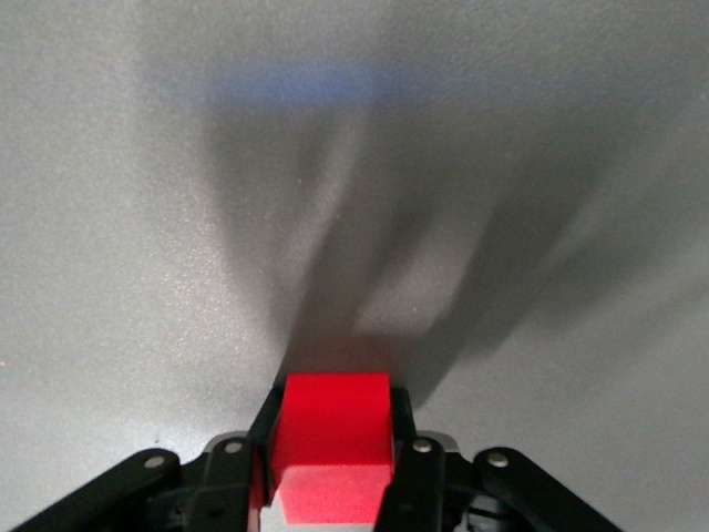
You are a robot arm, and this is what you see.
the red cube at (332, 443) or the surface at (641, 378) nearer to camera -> The red cube at (332, 443).
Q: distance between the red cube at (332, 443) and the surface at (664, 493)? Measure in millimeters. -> Around 156 millimeters.
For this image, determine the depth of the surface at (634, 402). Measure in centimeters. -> Around 14.9 centimeters.
